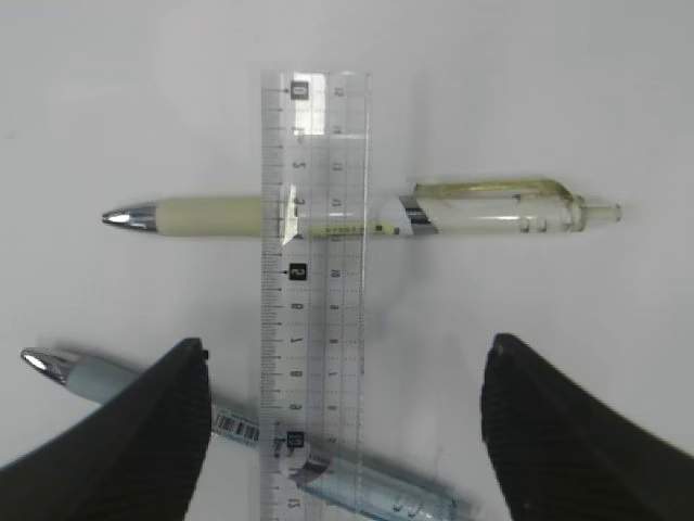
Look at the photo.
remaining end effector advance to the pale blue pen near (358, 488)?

1.8 centimeters.

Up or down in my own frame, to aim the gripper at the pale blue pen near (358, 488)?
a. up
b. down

b.

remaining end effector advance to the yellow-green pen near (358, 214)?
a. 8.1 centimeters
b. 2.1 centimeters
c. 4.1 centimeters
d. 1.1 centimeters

c.

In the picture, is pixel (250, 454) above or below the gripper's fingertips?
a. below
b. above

a.

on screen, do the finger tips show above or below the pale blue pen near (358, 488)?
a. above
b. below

a.

